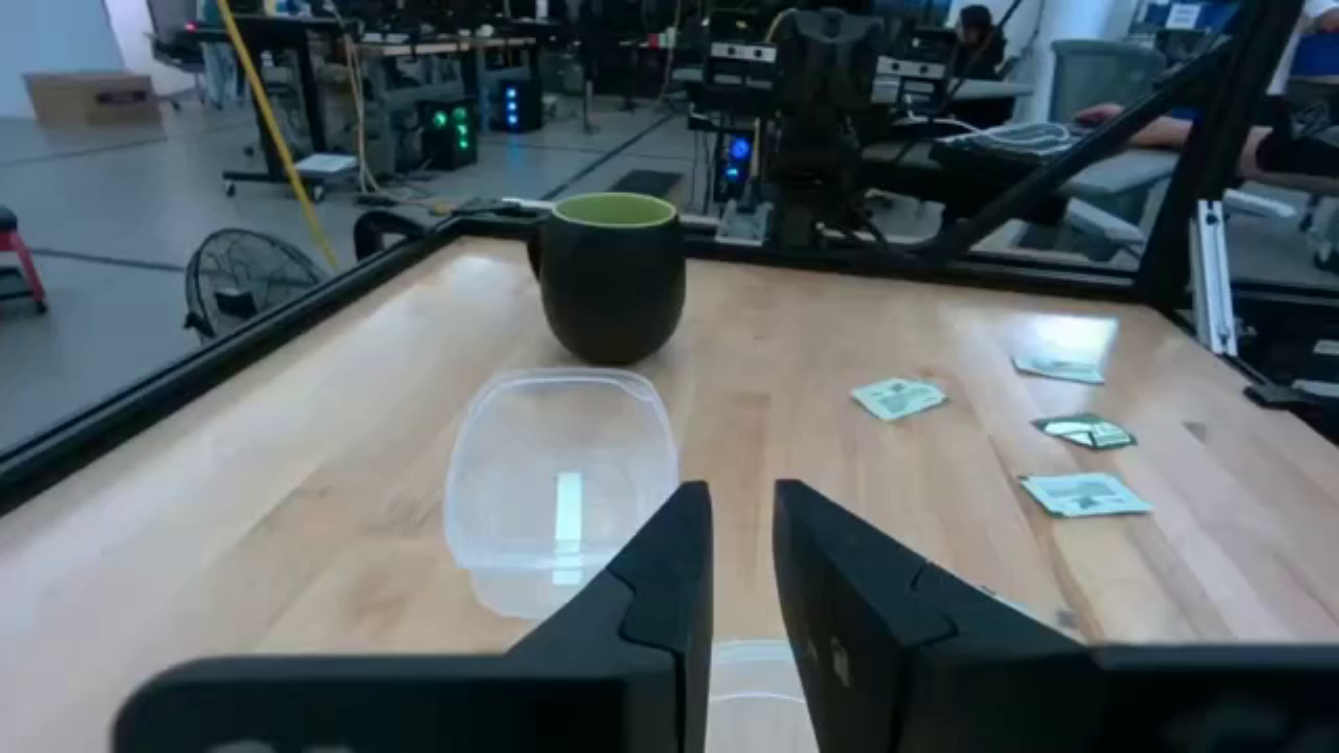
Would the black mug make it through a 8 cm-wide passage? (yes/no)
no
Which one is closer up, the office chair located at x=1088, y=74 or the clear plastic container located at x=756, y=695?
the clear plastic container
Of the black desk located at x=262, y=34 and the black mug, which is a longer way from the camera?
the black desk
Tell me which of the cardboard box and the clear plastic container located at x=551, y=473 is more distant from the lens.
the cardboard box
